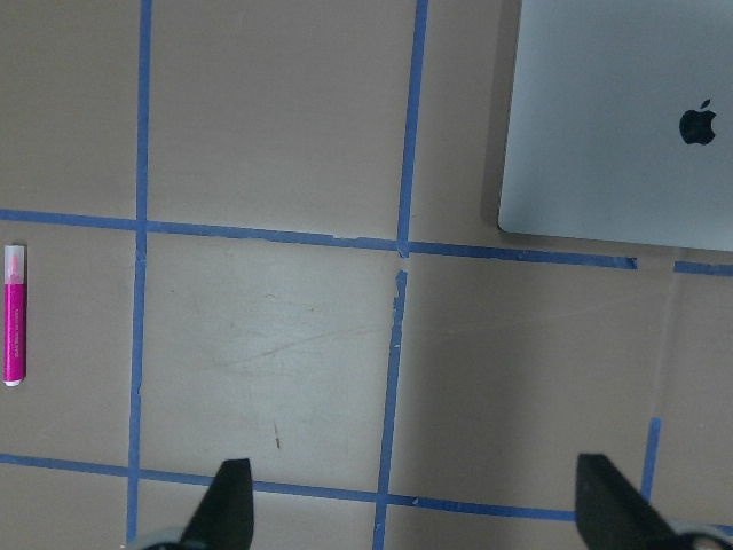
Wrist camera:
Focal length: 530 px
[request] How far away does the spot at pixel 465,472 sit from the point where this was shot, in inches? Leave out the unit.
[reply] 19.5
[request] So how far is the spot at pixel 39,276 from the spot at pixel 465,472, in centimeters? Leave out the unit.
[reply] 44.0
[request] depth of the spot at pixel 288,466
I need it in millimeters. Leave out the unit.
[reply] 506
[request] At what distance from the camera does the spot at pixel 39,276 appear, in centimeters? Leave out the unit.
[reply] 49.9
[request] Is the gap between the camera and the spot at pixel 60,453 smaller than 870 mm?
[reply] yep
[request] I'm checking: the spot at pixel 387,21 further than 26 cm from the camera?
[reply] yep
